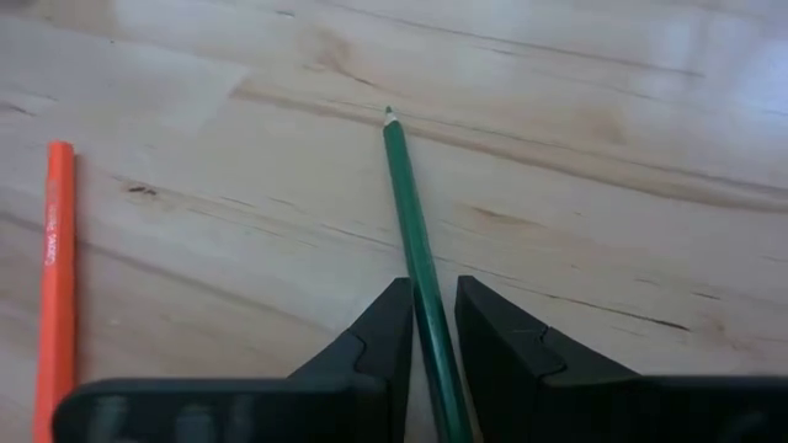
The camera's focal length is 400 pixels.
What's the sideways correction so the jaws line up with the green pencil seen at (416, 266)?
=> Left by 0.005 meters
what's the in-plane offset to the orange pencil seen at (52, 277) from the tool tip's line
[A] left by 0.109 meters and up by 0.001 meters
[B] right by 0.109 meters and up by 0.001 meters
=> A
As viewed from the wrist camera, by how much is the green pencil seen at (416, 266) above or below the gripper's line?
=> Up by 0.005 meters
